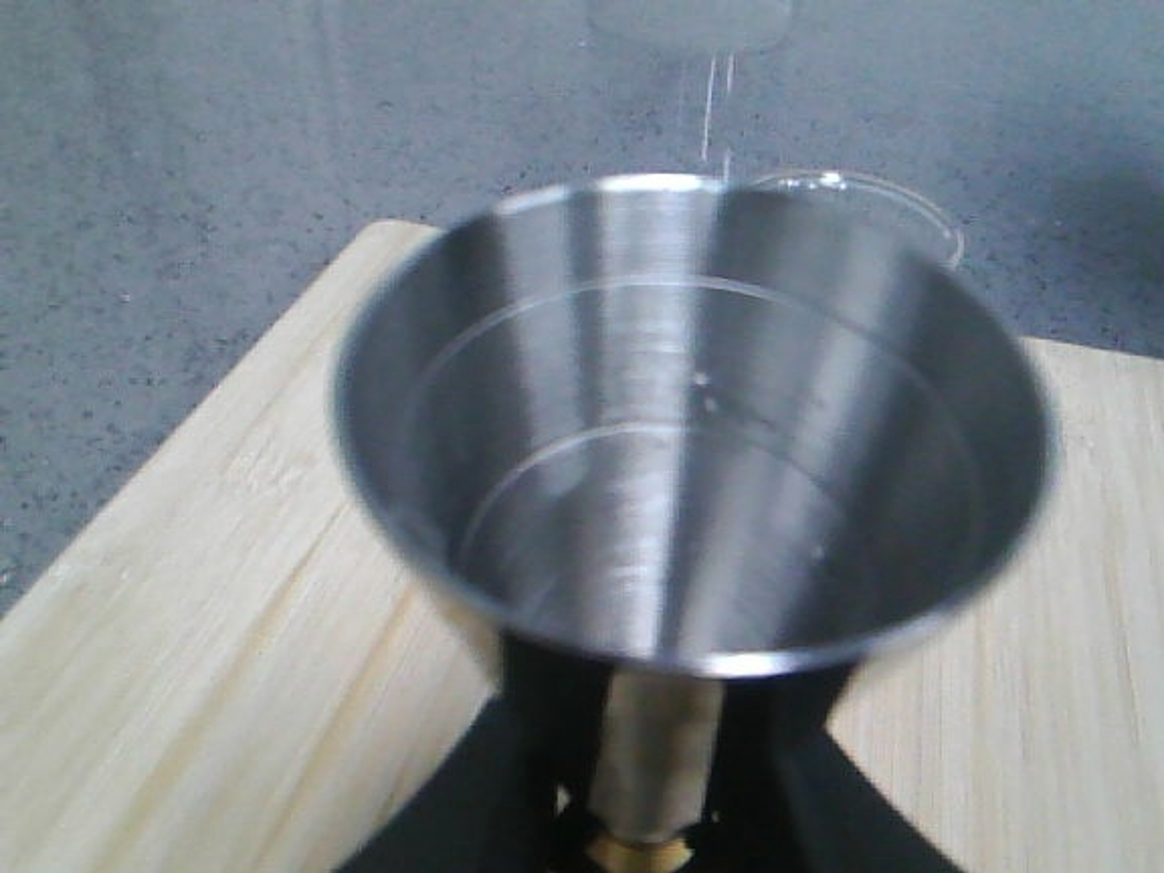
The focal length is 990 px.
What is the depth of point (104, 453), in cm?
25.3
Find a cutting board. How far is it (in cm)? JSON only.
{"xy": [231, 682], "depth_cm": 18.6}
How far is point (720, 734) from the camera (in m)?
0.063
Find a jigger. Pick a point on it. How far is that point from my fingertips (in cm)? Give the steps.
Where the fingertips would meet: at (644, 727), depth: about 11.6 cm
Jigger: at (698, 445), depth: about 9.4 cm
Forward = object depth - fingertip depth = 9.4 - 11.6 = -2.2 cm
Right of the fingertips: about 0.5 cm
Down from the fingertips: about -3.3 cm
Straight-line distance = sqrt(forward^2 + right^2 + down^2) = sqrt((-2.2)^2 + 0.5^2 + (-3.3)^2) = 4.0 cm
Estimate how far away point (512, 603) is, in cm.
9.0
